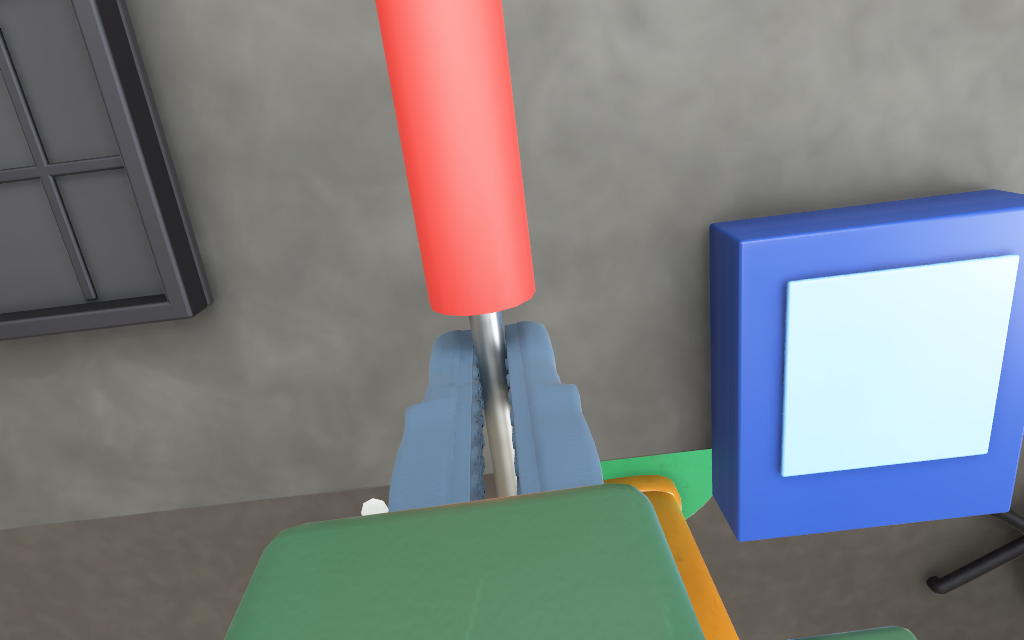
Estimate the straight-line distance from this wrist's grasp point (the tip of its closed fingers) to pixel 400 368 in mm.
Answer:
167

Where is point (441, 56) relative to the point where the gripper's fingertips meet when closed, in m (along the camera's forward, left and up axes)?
(-0.049, 0.009, 0.061)

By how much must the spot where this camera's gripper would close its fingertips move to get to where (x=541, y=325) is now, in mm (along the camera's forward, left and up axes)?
(-7, -13, 8)

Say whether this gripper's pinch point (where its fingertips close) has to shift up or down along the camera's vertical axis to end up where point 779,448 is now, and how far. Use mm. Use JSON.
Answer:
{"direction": "down", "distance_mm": 53}

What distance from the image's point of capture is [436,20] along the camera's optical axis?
0.385 ft

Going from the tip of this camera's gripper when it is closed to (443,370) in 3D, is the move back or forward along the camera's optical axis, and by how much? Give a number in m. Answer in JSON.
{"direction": "back", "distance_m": 0.025}

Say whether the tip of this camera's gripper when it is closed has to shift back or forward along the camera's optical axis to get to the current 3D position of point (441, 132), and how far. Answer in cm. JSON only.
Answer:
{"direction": "back", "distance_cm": 4.4}

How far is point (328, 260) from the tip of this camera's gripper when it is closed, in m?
0.17

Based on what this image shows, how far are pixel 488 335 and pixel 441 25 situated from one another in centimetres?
6.8

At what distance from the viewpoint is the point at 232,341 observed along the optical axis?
0.32 metres

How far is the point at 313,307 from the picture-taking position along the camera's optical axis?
31.3 centimetres

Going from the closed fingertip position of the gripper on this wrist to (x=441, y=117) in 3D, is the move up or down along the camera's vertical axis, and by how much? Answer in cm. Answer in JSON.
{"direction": "up", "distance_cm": 5.0}

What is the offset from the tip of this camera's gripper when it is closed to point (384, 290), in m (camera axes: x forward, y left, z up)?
(0.143, 0.059, 0.024)

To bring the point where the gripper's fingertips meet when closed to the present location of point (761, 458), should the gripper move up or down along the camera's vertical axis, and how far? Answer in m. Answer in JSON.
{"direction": "down", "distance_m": 0.058}

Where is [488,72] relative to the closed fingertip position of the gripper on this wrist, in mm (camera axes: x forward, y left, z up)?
(-45, 0, 59)

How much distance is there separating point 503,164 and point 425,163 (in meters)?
0.02

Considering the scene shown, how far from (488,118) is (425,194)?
21mm

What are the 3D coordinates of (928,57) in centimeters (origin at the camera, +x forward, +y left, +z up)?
(28.0, -19.0, 12.0)

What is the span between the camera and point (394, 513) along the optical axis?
0.162ft

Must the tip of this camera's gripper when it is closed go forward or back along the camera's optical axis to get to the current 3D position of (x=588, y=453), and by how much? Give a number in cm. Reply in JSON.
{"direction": "back", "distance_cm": 6.2}
